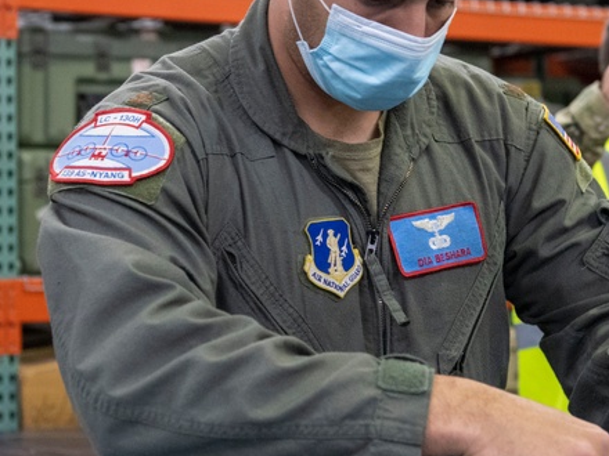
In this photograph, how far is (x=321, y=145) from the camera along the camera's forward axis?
1639mm

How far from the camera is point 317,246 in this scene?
1.59 m

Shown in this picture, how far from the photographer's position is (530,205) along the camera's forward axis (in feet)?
5.80

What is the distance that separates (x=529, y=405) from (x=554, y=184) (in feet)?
1.74

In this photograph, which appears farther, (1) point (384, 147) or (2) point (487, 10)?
(2) point (487, 10)

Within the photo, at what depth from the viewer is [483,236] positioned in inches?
67.1

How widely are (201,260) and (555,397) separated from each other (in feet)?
5.48

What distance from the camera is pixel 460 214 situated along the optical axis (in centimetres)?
169

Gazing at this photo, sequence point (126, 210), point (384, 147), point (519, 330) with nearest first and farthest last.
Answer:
point (126, 210) < point (384, 147) < point (519, 330)

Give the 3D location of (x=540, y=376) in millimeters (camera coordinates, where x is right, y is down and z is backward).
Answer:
(486, 308, -3045)

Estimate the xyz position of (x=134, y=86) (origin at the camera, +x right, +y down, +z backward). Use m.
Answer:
(-0.19, -0.16, -1.61)

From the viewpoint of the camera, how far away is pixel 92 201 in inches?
57.0

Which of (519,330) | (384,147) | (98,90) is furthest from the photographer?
(98,90)

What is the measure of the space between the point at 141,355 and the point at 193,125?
358 mm

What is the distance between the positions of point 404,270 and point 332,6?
1.00 feet

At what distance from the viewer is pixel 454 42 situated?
16.6 feet

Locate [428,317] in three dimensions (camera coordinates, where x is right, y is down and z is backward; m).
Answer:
(0.14, 0.10, -1.65)

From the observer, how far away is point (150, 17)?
4111 millimetres

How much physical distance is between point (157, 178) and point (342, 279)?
25cm

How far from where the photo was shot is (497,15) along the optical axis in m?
4.64

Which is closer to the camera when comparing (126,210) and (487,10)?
(126,210)

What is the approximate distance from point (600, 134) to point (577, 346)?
1.52 m

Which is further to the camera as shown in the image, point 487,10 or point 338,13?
point 487,10
